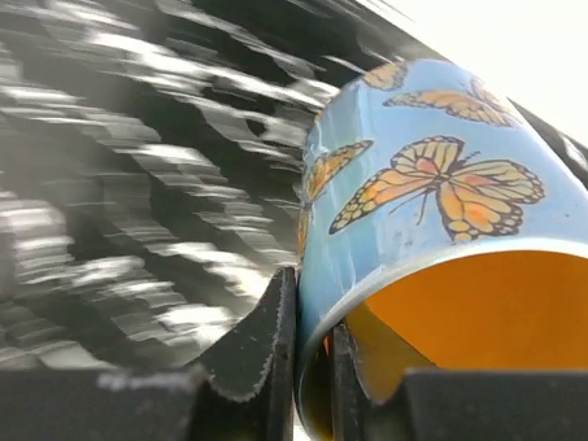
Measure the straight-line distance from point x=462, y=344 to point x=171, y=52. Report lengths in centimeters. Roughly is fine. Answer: around 26 centimeters
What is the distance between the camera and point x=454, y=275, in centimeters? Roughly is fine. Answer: around 17 centimeters
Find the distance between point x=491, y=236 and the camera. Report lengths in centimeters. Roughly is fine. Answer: around 10 centimeters
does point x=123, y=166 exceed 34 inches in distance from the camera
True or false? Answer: false
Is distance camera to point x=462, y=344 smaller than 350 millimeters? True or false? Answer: true
